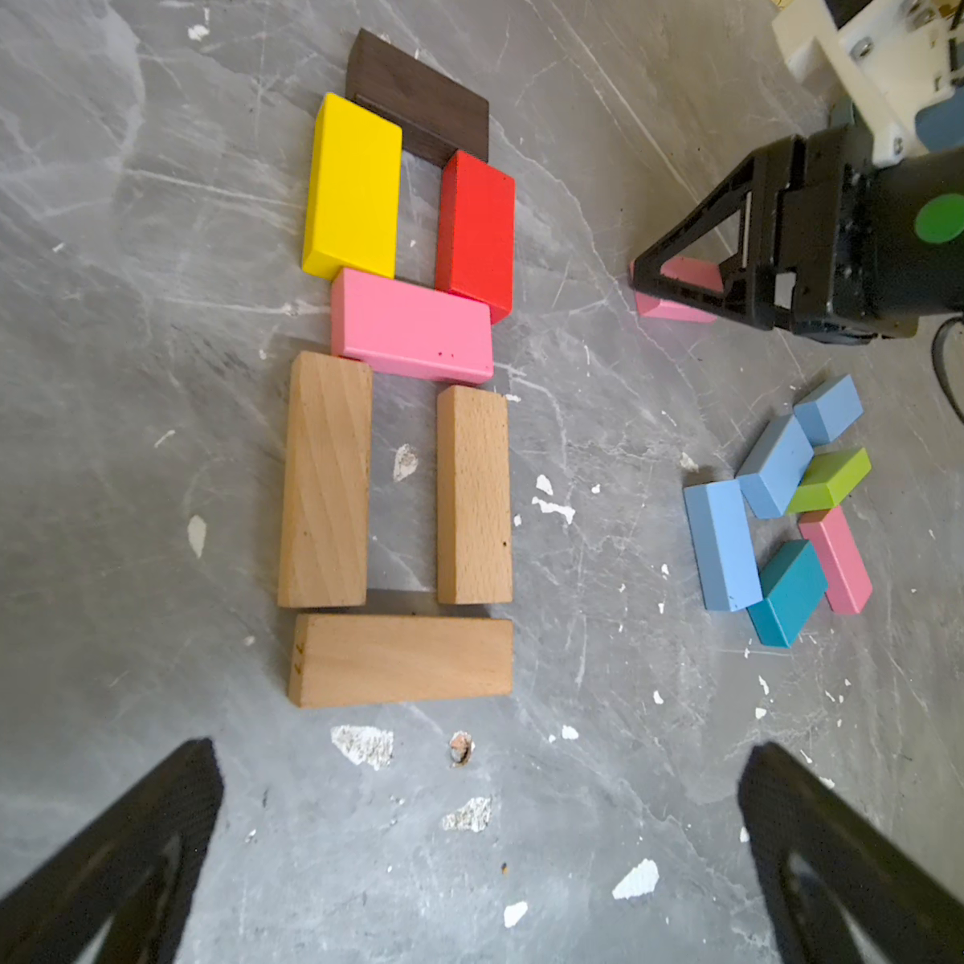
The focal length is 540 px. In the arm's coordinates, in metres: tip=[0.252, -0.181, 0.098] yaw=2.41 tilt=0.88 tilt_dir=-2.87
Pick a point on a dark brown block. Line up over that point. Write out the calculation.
Dark brown block: pixel (399, 88)
Spot straight below the gripper: (330, 705)
Error right in the picture ≈ 0.013 m
Error up in the picture ≈ 0.209 m
Picture right, in the arm's axes = (cos(yaw), sin(yaw)) = (cos(2.41), sin(2.41)) = (-0.744, 0.668)
Picture up, in the arm's axes = (-sin(yaw), cos(yaw)) = (-0.668, -0.744)
Move = error right × picture right + error up × picture up = 0.013 × (-0.744, 0.668) + 0.209 × (-0.668, -0.744) = (-0.149, -0.147) m
Target = tip + move = (0.252, -0.181) + (-0.149, -0.147) = (0.103, -0.328) m
Distance to move = √((-0.149)² + (-0.147)²) = 0.209 m
Already lined up (within 0.02 m)? 0.209 ≥ 0.02, so no
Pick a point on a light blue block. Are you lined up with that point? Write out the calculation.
Light blue block: pixel (716, 507)
Spot straight below the gripper: (330, 705)
Error right in the picture ≈ 0.191 m
Error up in the picture ≈ 0.070 m
Picture right, in the arm's axes = (cos(yaw), sin(yaw)) = (cos(2.41), sin(2.41)) = (-0.744, 0.668)
Picture up, in the arm's axes = (-sin(yaw), cos(yaw)) = (-0.668, -0.744)
Move = error right × picture right + error up × picture up = 0.191 × (-0.744, 0.668) + 0.070 × (-0.668, -0.744) = (-0.189, 0.076) m
Target = tip + move = (0.252, -0.181) + (-0.189, 0.076) = (0.063, -0.105) m
Distance to move = √((-0.189)² + 0.076²) = 0.204 m
Lined up (within 0.02 m)? 0.204 ≥ 0.02, so no
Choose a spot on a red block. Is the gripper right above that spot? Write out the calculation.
Red block: pixel (475, 252)
Spot straight below the gripper: (330, 705)
Error right in the picture ≈ 0.047 m
Error up in the picture ≈ 0.154 m
Picture right, in the arm's axes = (cos(yaw), sin(yaw)) = (cos(2.41), sin(2.41)) = (-0.744, 0.668)
Picture up, in the arm's axes = (-sin(yaw), cos(yaw)) = (-0.668, -0.744)
Move = error right × picture right + error up × picture up = 0.047 × (-0.744, 0.668) + 0.154 × (-0.668, -0.744) = (-0.138, -0.083) m
Target = tip + move = (0.252, -0.181) + (-0.138, -0.083) = (0.114, -0.264) m
Distance to move = √((-0.138)² + (-0.083)²) = 0.161 m
Lined up (within 0.02 m)? 0.161 ≥ 0.02, so no
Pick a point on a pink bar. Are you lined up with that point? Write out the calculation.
Pink bar: pixel (421, 332)
Spot straight below the gripper: (330, 705)
Error right in the picture ≈ 0.025 m
Error up in the picture ≈ 0.116 m
Picture right, in the arm's axes = (cos(yaw), sin(yaw)) = (cos(2.41), sin(2.41)) = (-0.744, 0.668)
Picture up, in the arm's axes = (-sin(yaw), cos(yaw)) = (-0.668, -0.744)
Move = error right × picture right + error up × picture up = 0.025 × (-0.744, 0.668) + 0.116 × (-0.668, -0.744) = (-0.096, -0.070) m
Target = tip + move = (0.252, -0.181) + (-0.096, -0.070) = (0.156, -0.251) m
Distance to move = √((-0.096)² + (-0.070)²) = 0.119 m
Lined up (within 0.02 m)? 0.119 ≥ 0.02, so no
